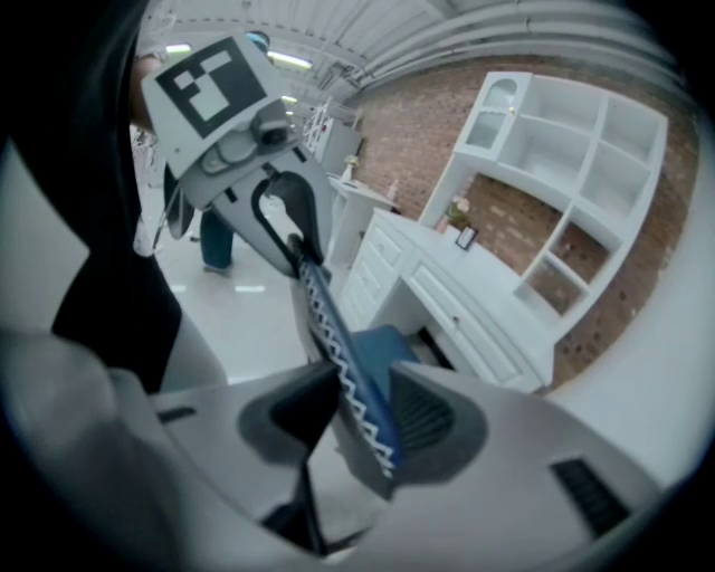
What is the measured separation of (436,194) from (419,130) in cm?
109.5

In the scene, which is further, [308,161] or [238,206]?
[308,161]

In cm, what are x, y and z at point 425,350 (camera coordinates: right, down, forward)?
(49.4, 54.6, 122.8)

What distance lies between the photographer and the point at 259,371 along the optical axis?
694mm

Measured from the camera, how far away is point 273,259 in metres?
0.137

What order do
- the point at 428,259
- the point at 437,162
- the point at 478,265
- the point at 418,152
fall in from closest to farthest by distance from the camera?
1. the point at 428,259
2. the point at 478,265
3. the point at 437,162
4. the point at 418,152

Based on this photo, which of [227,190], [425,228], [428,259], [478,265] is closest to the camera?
[227,190]

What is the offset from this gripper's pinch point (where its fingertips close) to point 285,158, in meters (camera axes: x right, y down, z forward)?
(-0.059, -0.158, 0.009)

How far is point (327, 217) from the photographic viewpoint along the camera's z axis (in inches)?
6.27

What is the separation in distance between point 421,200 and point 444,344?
1.257m

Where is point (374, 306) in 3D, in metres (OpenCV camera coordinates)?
(0.065, 0.135, 0.885)

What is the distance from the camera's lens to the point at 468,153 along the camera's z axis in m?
0.707

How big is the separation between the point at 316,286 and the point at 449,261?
626 mm

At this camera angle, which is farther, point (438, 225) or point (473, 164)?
point (438, 225)

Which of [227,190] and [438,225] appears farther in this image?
[438,225]

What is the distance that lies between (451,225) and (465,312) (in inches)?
36.14

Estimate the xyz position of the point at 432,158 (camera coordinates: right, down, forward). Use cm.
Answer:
(64.0, -112.9, 125.8)

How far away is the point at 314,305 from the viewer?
127mm

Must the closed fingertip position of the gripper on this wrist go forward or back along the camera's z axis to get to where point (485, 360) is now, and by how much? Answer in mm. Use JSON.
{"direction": "forward", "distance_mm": 295}

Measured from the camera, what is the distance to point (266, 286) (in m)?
1.120

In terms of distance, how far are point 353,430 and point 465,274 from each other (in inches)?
25.07

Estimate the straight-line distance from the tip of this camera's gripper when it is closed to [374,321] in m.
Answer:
0.820

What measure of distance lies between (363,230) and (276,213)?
4.210 feet

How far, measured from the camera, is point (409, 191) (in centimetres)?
153.4

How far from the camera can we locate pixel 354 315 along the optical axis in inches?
42.16

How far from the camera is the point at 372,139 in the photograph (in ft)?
6.735

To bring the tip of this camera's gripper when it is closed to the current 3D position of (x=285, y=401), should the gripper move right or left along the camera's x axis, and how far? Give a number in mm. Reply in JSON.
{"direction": "left", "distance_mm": 25}
